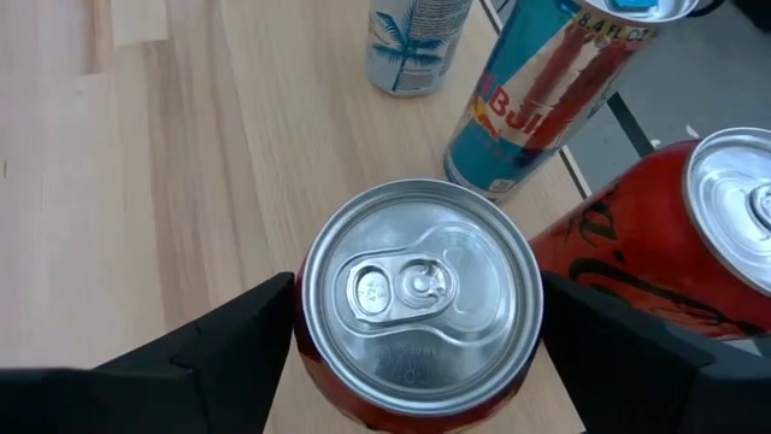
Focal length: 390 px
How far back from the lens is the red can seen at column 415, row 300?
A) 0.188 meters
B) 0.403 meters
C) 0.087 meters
C
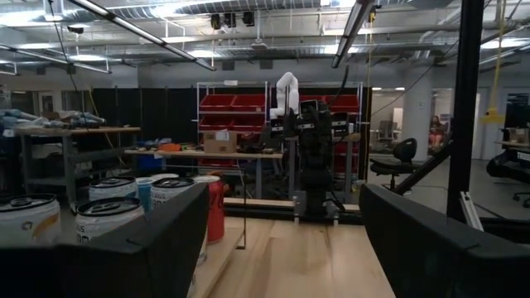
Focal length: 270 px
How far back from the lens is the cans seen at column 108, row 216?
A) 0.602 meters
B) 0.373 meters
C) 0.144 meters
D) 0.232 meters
D
